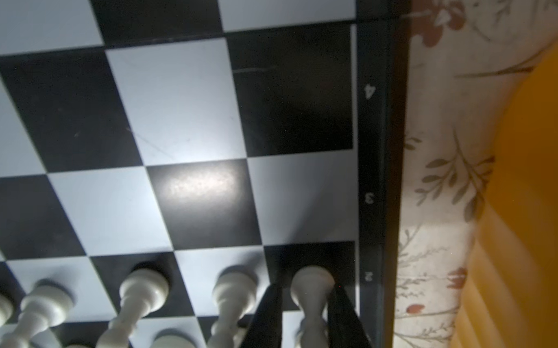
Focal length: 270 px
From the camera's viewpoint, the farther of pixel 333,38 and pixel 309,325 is pixel 309,325.
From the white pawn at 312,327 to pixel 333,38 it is 3.2 inches.
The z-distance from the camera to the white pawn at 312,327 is 3.5 inches.
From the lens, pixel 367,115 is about 2.9 inches away.
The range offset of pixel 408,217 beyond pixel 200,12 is 1.5 inches.
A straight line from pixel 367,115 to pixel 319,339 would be 2.6 inches long.
